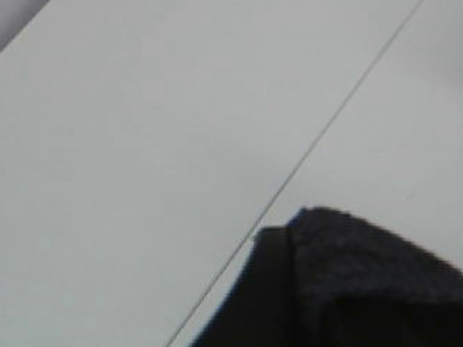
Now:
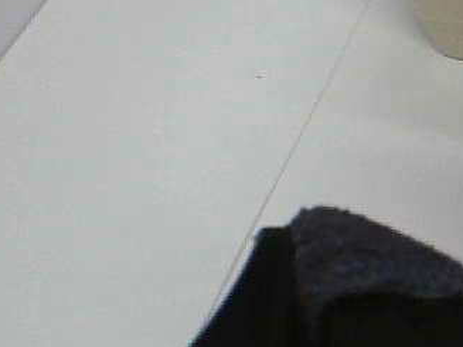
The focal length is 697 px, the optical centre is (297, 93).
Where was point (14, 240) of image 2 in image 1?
[161, 37]
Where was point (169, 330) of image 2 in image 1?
[302, 127]
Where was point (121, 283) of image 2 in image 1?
[259, 84]
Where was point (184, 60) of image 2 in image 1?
out of view
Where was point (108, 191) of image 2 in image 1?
[250, 6]
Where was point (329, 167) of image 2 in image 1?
out of view
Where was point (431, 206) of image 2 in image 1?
out of view
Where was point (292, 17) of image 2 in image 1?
out of view
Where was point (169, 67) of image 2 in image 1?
out of view
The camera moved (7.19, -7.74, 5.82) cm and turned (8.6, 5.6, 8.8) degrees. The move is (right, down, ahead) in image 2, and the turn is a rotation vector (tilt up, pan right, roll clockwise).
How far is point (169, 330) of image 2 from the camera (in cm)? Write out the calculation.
In image 1: (302, 127)
Lens distortion: small
Corrected for the turn = (302, 127) rotated by (-8.6, -5.6, -8.8) degrees = (247, 238)
Shift in y = 238 - 330 = -92 px
Pixels from centre = 238 - 93 = 145 px
Depth = (focal length × move down - pixels from centre × move ahead) / shift = (697 × (-7.74) - 145 × 5.82) / (-92) = (-5394.78 - 843.9) / (-92) = -6238.68 / (-92) = 67.8 cm
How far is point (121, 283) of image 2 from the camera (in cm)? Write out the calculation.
In image 1: (259, 84)
Lens distortion: small
Corrected for the turn = (259, 84) rotated by (-8.6, -5.6, -8.8) degrees = (197, 201)
Shift in y = 201 - 283 = -82 px
Pixels from centre = 201 - 93 = 108 px
Depth = (focal length × move down - pixels from centre × move ahead) / shift = (697 × (-7.74) - 108 × 5.82) / (-82) = (-5394.78 - 628.56) / (-82) = -6023.34 / (-82) = 73.5 cm
